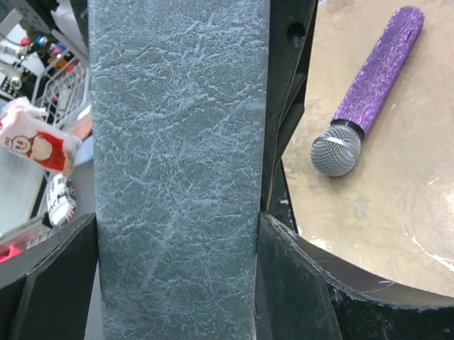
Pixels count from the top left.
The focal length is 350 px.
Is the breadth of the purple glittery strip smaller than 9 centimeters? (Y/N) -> Y
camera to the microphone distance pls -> around 36.9 centimeters
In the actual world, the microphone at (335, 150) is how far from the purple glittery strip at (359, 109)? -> around 6.5 centimeters
